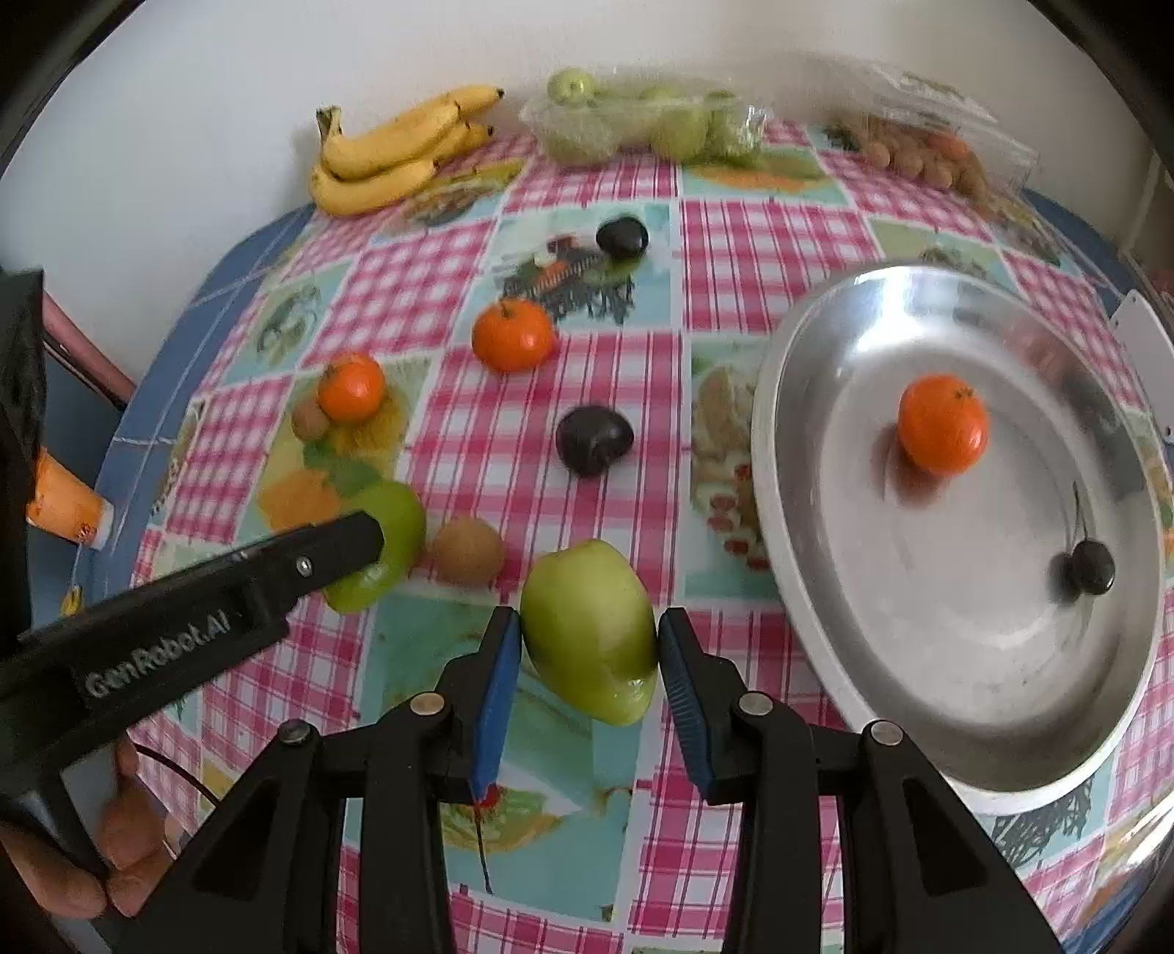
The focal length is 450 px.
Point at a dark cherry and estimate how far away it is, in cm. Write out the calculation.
Pixel: (593, 435)
Endpoints: (562, 460), (620, 414)
Apparent size = √((620 − 562)² + (460 − 414)²) = 74 px
Actual size ≈ 2.7 cm
Distance from the camera = focal length × actual size / apparent size = 450 × 2.7 / 74 = 16.4 cm
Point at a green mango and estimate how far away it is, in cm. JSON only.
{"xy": [389, 501], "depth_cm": 16.0}
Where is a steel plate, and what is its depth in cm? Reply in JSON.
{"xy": [931, 610], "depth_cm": 12.8}
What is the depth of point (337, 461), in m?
0.21
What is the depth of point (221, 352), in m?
0.31
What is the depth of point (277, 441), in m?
0.23
